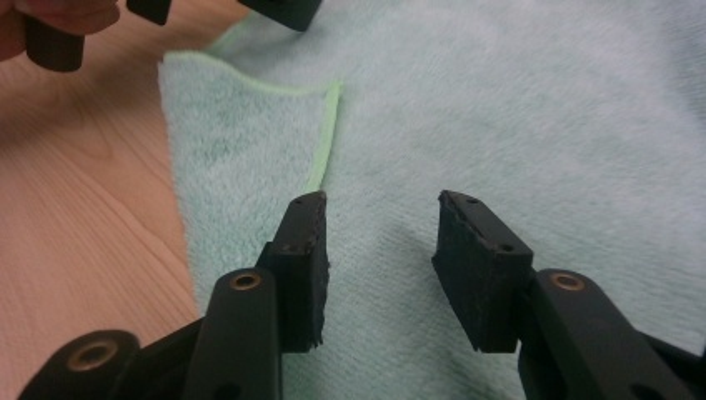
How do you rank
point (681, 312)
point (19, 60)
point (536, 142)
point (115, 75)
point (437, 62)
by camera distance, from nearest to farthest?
point (681, 312), point (536, 142), point (437, 62), point (115, 75), point (19, 60)

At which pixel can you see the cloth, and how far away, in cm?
(515,125), 14.8 cm

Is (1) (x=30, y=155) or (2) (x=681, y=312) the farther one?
(1) (x=30, y=155)

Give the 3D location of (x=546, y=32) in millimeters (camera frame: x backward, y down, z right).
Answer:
(-176, -83, 96)

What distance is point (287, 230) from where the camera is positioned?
3.10 inches

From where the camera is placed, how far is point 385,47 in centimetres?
19.2

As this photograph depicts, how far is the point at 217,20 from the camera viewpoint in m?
0.242

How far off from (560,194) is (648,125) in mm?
48

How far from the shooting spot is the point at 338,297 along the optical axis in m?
0.121

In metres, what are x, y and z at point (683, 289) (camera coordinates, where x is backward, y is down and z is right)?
(-0.104, 0.026, 0.097)

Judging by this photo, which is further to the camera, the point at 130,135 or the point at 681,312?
the point at 130,135

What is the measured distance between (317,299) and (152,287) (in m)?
0.092

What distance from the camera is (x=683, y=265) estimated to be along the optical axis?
108 mm

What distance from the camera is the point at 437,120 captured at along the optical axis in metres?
0.157

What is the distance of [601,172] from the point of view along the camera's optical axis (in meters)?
0.129

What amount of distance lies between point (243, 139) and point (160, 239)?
0.186 ft

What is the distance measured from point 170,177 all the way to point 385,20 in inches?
5.67

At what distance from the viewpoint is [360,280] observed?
0.404ft
